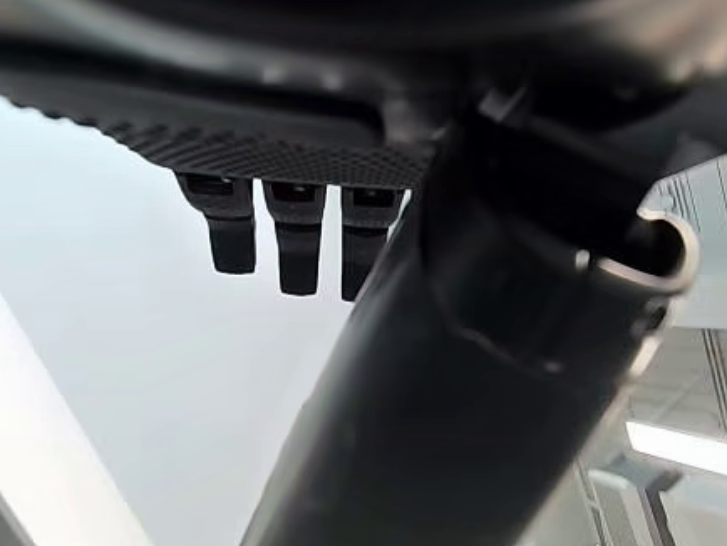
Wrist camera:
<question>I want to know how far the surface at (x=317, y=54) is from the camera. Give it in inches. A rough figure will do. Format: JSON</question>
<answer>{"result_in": 2}</answer>
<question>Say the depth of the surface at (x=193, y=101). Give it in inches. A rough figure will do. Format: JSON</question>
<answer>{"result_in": 2}</answer>
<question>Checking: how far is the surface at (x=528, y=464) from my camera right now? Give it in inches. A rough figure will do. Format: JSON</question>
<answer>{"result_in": 2}</answer>
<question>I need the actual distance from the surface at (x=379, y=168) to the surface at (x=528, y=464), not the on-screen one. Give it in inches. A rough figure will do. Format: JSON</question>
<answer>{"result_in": 2}</answer>
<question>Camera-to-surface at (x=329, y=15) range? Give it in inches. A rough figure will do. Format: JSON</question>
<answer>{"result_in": 2}</answer>
